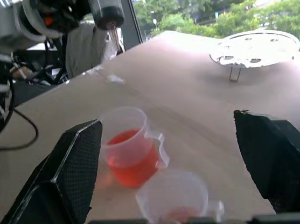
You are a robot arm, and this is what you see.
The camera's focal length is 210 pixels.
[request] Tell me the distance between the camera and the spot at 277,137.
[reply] approx. 7.0 cm
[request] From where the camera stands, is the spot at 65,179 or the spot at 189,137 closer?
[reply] the spot at 65,179
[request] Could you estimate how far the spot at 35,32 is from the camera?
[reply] approx. 30.5 cm
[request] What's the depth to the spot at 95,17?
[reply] approx. 27.5 cm
